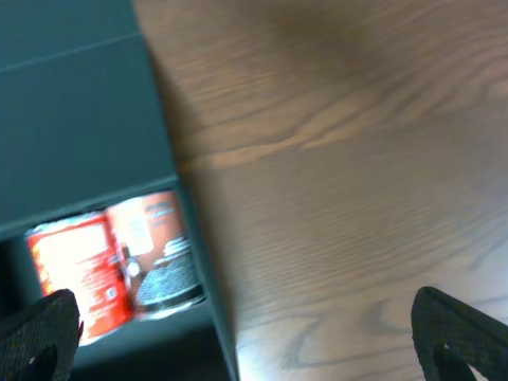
Q: Is the brown can seen at (148, 228) less broad than 3 centimeters?
A: no
Q: Does the brown can seen at (148, 228) need to be pushed right or left to be horizontally centred in the photo?
A: right
Q: Say right or left: which way should the red can seen at (72, 242) move to be centred horizontally in this photo?
A: right
